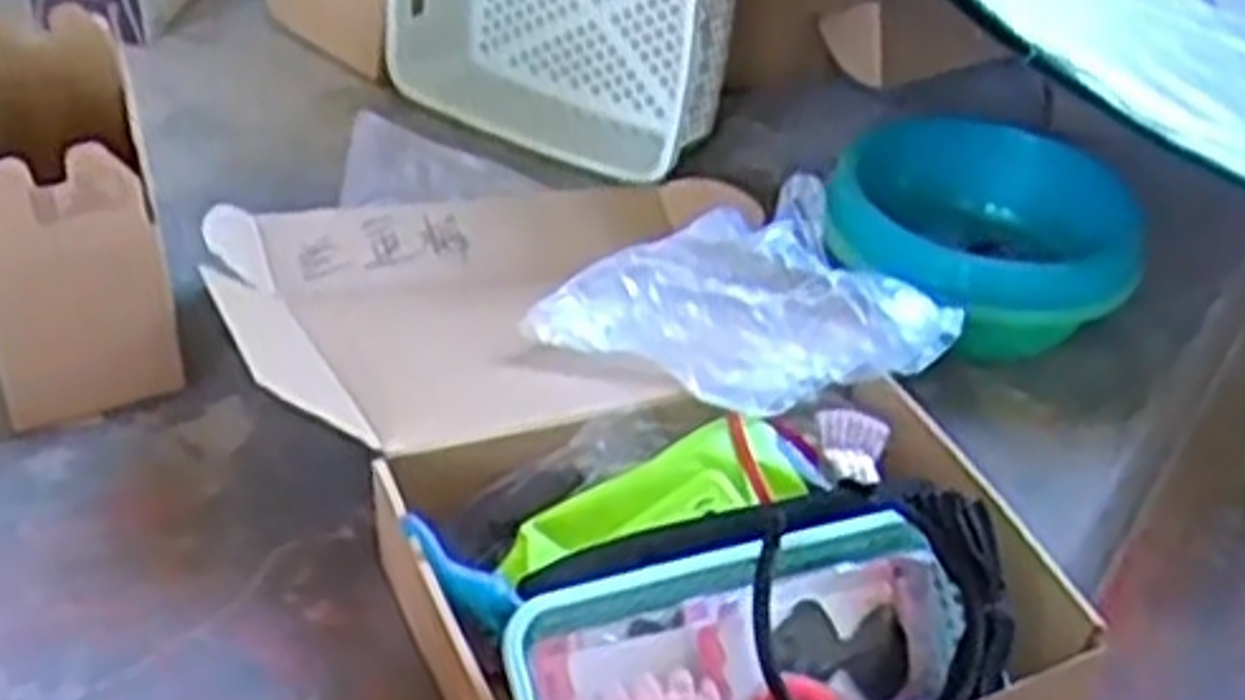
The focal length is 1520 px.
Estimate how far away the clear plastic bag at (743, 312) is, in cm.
97.7
